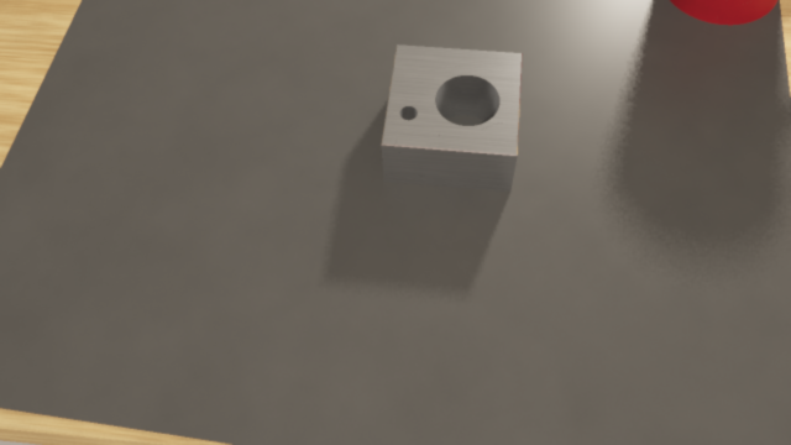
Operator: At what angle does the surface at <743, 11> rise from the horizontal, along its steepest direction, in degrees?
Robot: Approximately 90 degrees
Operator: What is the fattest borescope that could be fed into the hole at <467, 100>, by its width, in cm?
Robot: Approximately 3.1 centimeters
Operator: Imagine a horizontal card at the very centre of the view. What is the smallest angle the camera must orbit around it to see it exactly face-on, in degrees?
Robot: Approximately 30 degrees
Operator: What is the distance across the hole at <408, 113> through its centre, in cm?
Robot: Approximately 0.8 centimeters
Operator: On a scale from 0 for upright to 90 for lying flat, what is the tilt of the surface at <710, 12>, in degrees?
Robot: Approximately 0 degrees
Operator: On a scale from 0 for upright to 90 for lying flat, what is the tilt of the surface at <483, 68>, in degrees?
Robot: Approximately 90 degrees
